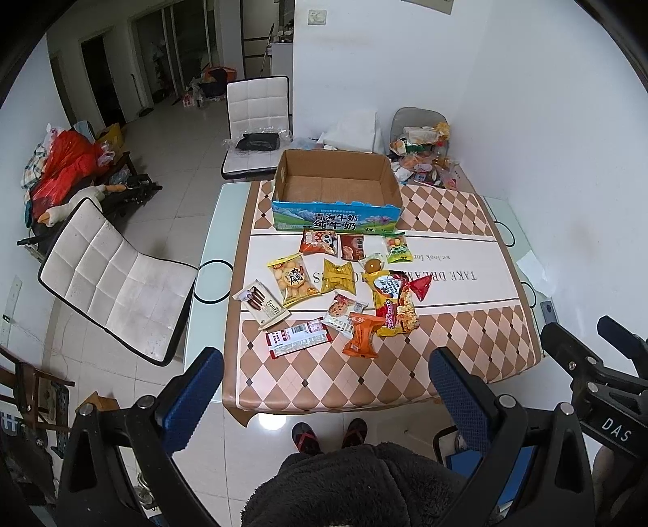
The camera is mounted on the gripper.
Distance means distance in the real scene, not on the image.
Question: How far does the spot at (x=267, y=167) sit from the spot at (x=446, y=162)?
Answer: Approximately 99.9 centimeters.

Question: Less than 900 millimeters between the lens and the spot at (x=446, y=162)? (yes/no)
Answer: No.

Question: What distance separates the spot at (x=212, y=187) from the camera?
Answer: Approximately 172.4 centimeters.

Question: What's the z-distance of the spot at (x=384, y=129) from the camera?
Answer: Approximately 123.7 centimeters.

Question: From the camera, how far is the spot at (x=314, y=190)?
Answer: Approximately 70.8 centimeters.

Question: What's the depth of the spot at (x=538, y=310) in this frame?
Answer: Approximately 56.7 centimeters.

